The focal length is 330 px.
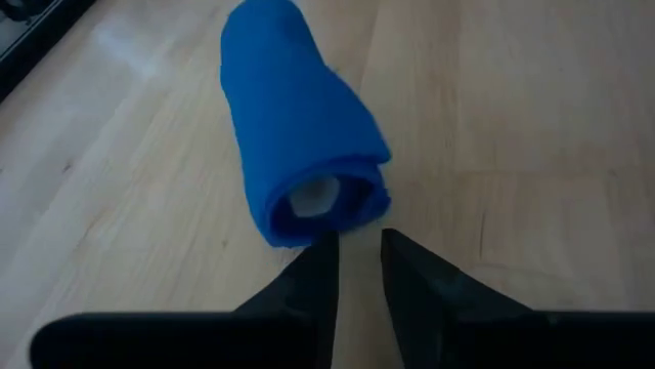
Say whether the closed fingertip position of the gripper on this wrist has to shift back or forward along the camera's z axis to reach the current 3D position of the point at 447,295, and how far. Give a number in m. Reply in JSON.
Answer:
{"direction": "back", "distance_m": 0.046}

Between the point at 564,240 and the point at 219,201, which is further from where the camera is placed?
the point at 219,201

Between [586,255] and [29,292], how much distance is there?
0.227 meters

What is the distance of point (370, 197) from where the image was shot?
0.357 feet

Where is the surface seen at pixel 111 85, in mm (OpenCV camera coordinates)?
(-161, -75, 241)

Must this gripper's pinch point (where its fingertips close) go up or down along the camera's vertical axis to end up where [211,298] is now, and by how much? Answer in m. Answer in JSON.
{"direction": "down", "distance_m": 0.023}

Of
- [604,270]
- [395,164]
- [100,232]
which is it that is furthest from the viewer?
[100,232]

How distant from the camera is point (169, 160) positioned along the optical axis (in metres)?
0.174

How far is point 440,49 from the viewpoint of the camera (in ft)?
0.501

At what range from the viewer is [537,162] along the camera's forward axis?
111 mm

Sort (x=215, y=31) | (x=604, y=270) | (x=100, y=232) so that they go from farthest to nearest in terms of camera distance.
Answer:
(x=215, y=31) → (x=100, y=232) → (x=604, y=270)

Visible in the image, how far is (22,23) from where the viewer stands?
1.089 ft

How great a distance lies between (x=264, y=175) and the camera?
0.098m

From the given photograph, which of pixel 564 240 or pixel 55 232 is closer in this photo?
pixel 564 240

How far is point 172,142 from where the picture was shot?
0.181 metres

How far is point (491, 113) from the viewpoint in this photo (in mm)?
127

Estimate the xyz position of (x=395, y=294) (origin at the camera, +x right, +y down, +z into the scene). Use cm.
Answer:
(1.8, 2.9, 8.9)

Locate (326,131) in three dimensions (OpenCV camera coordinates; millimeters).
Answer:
(-1, -16, 98)

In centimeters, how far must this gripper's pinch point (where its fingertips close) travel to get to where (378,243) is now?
0.8

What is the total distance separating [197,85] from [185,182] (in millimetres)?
75

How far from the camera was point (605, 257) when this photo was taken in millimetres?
91

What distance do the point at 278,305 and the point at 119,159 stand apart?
17.6cm

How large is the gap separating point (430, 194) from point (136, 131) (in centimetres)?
17.6

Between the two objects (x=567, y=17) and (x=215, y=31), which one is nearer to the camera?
(x=567, y=17)

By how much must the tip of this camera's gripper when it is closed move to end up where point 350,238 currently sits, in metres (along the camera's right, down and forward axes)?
(-0.003, -0.001, 0.009)

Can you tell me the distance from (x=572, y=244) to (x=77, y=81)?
0.338 metres

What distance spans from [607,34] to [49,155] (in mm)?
310
